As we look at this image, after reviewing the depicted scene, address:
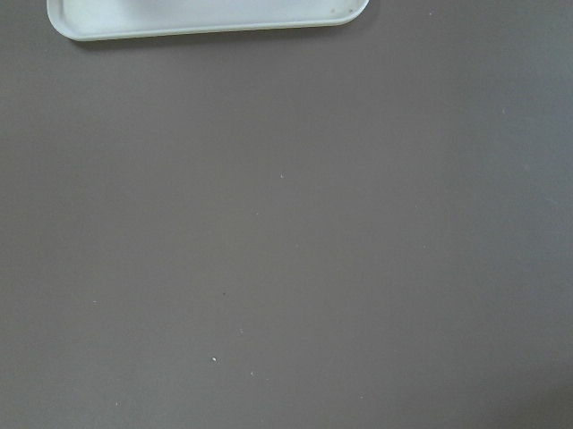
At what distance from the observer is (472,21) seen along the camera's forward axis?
381 mm

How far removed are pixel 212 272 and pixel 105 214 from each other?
0.383 feet

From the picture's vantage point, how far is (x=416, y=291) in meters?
0.377

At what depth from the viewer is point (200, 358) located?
0.386 m

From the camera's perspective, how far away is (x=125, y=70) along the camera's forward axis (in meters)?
0.398

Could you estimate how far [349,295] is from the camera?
0.380 metres

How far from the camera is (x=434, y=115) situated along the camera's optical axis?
38.1 cm

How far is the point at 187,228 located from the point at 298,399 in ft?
0.617

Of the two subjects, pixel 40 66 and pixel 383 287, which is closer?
pixel 383 287

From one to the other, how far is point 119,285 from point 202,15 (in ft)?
0.873

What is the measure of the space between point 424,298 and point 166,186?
0.850 feet

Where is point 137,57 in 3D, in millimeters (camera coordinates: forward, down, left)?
(398, -153, 143)

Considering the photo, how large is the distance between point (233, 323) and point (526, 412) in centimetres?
27.4

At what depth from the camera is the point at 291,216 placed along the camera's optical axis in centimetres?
38.5

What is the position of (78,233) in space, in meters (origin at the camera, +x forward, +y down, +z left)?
(0.396, 0.016, 0.198)

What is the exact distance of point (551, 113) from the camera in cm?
37.5

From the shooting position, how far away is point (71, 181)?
398 millimetres

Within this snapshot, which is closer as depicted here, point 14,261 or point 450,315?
point 450,315

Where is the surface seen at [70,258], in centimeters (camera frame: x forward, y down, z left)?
(39.6, 4.0, 20.6)

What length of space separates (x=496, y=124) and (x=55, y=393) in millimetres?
481
